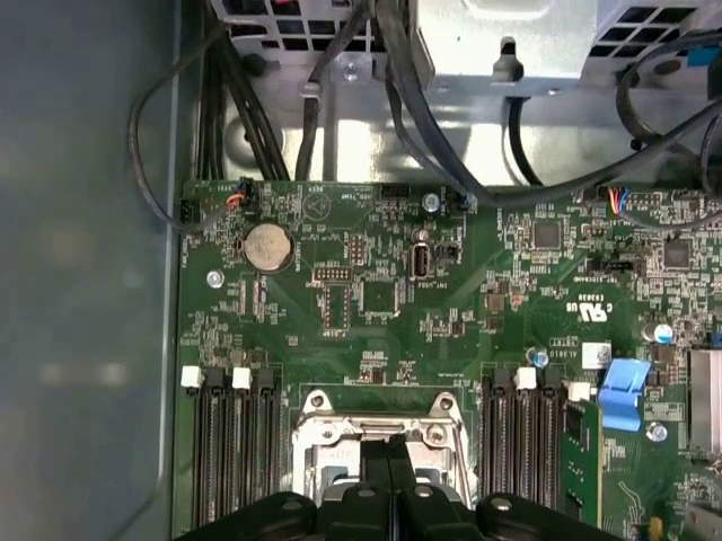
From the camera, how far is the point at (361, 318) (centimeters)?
19.7 cm.
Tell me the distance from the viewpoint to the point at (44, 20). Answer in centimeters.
11.7 cm.
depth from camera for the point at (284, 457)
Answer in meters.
0.193 m.
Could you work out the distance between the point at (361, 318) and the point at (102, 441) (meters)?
0.106 m.
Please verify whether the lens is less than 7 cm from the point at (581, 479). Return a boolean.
False
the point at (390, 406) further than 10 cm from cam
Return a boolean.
True
